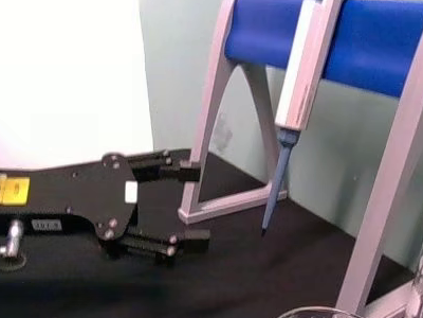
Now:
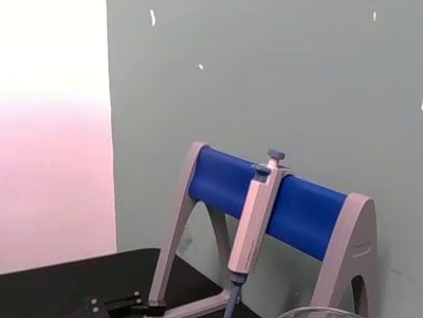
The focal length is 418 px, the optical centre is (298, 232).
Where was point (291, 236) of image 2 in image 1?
[355, 75]
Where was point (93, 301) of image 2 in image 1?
[113, 157]
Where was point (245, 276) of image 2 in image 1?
[297, 134]
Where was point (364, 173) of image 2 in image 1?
out of view
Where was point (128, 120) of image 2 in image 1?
[155, 4]
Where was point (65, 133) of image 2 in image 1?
[88, 23]
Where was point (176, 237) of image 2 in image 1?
[211, 110]
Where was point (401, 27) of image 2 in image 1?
out of view
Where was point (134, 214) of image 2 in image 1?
[169, 116]
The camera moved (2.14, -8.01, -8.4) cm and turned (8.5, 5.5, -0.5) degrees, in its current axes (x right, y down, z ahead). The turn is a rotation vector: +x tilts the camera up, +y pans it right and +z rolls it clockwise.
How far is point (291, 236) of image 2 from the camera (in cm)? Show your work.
In image 1: (355, 75)
Lens distortion: small
Without the rotation = (355, 75) rotated by (-8.5, -5.5, 0.5) degrees = (314, 144)
Shift in y = 144 − 236 = -92 px
Pixels from centre = 144 − 232 = -88 px
Depth = (focal length × move down − pixels from centre × move ahead) / shift = (418 × (-8.01) − (-88) × (-8.4)) / (-92) = (-3348.18 − 739.2) / (-92) = -4087.38 / (-92) = 44.4 cm
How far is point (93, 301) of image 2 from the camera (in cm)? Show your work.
In image 1: (113, 157)
Lens distortion: small
Without the rotation = (113, 157) rotated by (-8.5, -5.5, 0.5) degrees = (67, 216)
Shift in y = 216 − 301 = -85 px
Pixels from centre = 216 − 232 = -16 px
Depth = (focal length × move down − pixels from centre × move ahead) / shift = (418 × (-8.01) − (-16) × (-8.4)) / (-85) = (-3348.18 − 134.4) / (-85) = -3482.58 / (-85) = 41.0 cm
